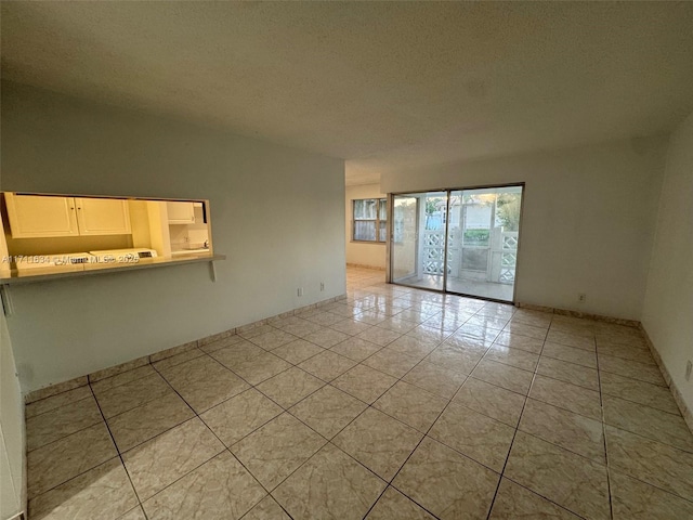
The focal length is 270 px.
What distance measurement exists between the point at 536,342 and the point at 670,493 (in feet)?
5.77

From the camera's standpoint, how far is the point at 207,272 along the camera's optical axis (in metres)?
3.02

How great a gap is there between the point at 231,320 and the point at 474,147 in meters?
3.94

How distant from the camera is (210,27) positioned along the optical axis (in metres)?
1.42

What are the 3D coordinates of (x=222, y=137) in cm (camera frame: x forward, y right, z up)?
(300, -138, 137)

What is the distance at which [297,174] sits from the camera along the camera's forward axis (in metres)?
3.83

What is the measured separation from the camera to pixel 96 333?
2.35m

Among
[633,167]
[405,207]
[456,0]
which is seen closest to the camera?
[456,0]

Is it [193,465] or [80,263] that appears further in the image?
[80,263]

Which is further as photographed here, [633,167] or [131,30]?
[633,167]

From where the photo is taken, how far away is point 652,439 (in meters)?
1.69

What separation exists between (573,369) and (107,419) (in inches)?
151

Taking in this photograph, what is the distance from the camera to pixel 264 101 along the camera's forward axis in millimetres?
2277

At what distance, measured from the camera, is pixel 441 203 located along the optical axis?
550 centimetres

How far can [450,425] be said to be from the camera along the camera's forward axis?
1817 millimetres

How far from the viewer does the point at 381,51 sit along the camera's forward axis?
1.63 meters

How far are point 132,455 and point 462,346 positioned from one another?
290cm

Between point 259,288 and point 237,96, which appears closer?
point 237,96

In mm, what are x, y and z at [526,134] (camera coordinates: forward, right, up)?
(3162, 2124, 1473)

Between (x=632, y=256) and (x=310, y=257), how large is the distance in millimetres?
4255

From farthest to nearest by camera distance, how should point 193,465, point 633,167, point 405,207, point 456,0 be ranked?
point 405,207 → point 633,167 → point 193,465 → point 456,0

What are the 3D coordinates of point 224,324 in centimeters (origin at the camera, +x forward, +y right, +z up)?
(322, -146, -77)

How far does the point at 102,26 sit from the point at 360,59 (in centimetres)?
140
